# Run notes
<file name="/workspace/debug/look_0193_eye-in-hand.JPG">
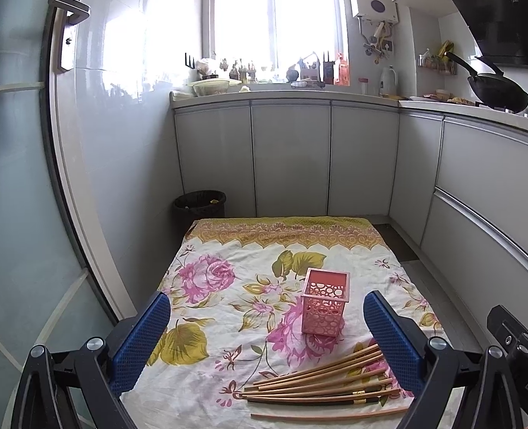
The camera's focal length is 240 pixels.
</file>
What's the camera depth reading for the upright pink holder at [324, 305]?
~0.36m

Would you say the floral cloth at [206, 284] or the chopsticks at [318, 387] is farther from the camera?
the floral cloth

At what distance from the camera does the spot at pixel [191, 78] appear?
~1.38m

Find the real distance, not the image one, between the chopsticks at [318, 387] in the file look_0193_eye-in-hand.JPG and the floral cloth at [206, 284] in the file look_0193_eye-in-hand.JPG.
~0.34m

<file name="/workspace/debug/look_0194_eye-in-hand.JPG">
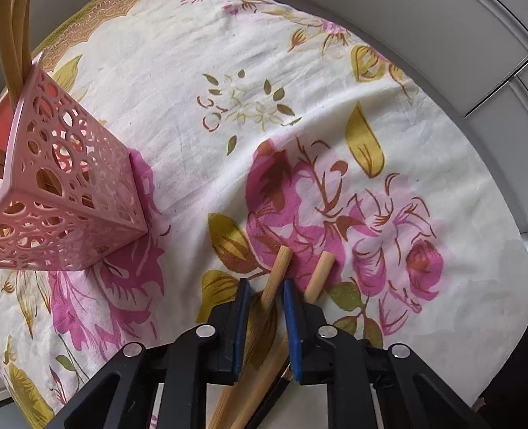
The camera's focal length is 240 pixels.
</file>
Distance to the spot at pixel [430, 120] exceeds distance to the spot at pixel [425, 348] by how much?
~0.03m

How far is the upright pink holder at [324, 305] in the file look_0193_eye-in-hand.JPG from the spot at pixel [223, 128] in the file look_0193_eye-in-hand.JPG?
~1.03m

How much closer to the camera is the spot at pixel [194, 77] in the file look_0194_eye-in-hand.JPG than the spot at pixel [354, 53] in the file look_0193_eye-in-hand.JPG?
1.24m

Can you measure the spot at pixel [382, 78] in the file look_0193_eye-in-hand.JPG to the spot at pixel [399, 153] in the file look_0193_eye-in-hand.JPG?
~0.73m

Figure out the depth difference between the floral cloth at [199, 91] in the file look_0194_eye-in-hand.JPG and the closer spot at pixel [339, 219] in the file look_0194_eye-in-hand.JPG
~0.02m

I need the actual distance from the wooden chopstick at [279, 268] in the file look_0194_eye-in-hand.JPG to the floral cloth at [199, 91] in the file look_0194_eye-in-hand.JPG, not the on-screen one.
~0.13m

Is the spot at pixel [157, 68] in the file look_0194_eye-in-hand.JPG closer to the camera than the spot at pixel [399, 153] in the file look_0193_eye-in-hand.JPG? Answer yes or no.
yes

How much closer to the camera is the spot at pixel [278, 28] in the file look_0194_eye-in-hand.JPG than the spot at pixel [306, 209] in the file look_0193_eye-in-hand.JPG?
1.17m

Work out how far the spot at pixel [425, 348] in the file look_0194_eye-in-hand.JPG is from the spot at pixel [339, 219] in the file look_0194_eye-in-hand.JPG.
~0.11m

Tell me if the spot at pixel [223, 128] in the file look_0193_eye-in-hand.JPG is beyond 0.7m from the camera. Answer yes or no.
yes

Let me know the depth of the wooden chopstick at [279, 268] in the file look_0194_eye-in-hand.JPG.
~0.13m

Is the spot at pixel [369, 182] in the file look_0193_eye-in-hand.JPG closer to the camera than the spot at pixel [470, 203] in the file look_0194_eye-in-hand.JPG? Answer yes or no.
no

